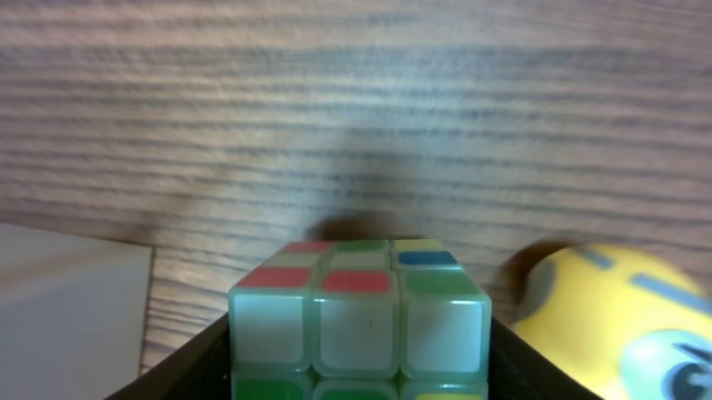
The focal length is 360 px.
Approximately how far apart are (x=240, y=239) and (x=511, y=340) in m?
0.115

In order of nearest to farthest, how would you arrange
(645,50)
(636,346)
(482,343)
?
(482,343) → (636,346) → (645,50)

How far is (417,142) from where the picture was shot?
0.148 m

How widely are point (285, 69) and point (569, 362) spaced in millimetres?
144

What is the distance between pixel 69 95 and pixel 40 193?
4.6 centimetres

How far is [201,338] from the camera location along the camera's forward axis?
0.245 feet

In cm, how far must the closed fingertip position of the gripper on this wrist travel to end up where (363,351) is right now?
2.0

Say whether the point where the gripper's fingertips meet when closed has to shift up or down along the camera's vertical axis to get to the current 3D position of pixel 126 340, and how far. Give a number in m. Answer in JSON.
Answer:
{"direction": "down", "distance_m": 0.024}

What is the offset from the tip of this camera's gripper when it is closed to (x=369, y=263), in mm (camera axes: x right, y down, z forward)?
(5, -17, 3)

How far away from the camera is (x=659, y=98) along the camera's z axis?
14.2 cm

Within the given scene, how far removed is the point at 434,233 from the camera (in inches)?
5.94

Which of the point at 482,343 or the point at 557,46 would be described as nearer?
the point at 482,343

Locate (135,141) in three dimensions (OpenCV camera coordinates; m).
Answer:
(-0.094, -0.025, 0.154)

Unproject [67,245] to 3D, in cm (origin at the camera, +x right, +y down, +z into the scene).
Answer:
(-12.3, 2.0, 15.4)

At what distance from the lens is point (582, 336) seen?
103mm

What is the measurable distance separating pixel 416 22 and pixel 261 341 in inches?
5.13

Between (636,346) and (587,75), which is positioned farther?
(587,75)

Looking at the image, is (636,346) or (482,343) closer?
(482,343)

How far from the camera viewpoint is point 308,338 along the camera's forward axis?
0.250ft

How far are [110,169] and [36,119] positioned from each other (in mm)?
39

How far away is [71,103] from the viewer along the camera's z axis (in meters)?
0.155

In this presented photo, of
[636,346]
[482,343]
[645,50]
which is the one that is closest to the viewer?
[482,343]

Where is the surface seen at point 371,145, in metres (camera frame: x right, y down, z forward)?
(0.008, -0.022, 0.149)

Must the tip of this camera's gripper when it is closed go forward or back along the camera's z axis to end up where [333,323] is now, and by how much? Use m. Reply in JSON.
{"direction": "back", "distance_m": 0.019}

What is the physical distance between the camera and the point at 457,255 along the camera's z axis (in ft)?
0.495

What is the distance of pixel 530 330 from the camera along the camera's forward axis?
118mm
